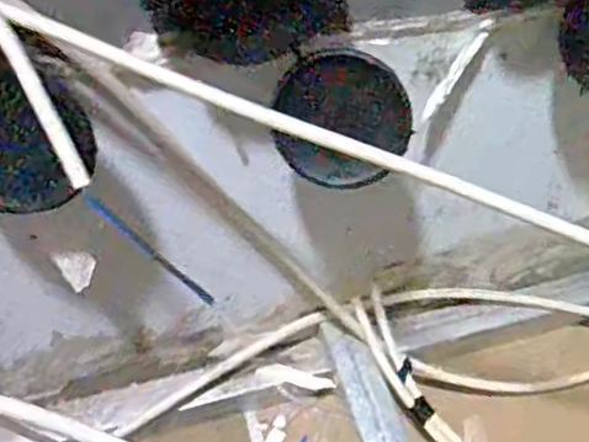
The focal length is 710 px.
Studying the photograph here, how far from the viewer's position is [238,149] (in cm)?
48.3

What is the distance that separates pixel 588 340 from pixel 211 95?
0.466 meters

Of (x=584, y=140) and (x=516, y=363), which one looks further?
(x=516, y=363)

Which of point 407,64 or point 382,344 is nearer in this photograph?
point 407,64

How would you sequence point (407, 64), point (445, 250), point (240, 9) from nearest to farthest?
point (240, 9), point (407, 64), point (445, 250)

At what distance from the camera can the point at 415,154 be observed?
51.8cm

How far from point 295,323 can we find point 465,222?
0.174m

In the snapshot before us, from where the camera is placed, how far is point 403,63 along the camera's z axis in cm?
47.3

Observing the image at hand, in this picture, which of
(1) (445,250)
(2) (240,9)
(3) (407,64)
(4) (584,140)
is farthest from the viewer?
(1) (445,250)

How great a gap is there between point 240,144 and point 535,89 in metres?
0.218

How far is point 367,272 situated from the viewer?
0.608 meters

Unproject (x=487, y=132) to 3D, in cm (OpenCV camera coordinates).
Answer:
(14.8, -6.8, 53.1)

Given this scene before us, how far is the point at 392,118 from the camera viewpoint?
1.402ft

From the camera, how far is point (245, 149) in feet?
1.594

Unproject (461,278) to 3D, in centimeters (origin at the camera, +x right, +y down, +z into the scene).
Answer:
(15.6, 5.4, 66.1)

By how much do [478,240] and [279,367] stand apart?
0.686 ft

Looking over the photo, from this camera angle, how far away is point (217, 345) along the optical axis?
0.629 m

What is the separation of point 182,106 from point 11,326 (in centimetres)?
22.4

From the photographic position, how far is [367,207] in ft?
1.847

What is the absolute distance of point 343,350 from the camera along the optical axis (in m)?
0.614

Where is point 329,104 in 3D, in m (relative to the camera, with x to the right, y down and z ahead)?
(0.021, -0.071, 0.429)

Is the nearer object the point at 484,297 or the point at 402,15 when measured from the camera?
the point at 402,15

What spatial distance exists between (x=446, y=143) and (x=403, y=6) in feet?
0.437
